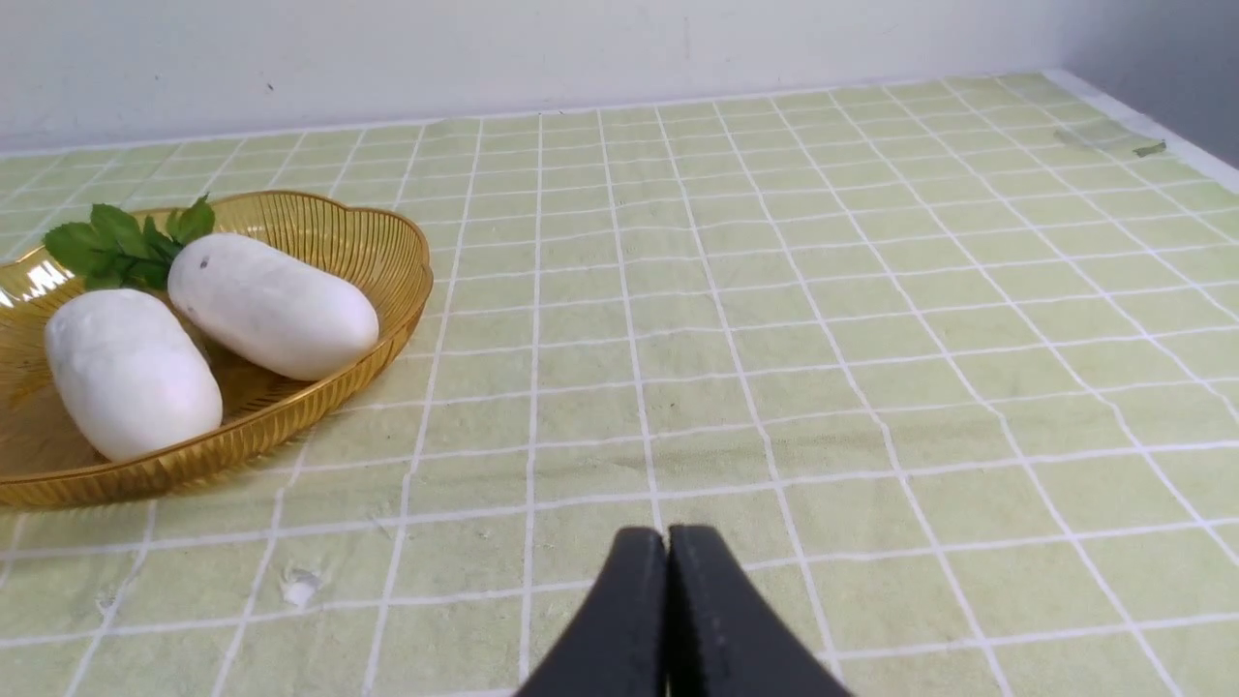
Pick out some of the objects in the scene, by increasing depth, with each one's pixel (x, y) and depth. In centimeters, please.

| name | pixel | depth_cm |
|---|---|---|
| white radish | [124, 368] | 34.9 |
| gold basket | [45, 462] | 38.0 |
| white radish | [281, 313] | 38.9 |
| green leaf sprig | [111, 250] | 45.7 |

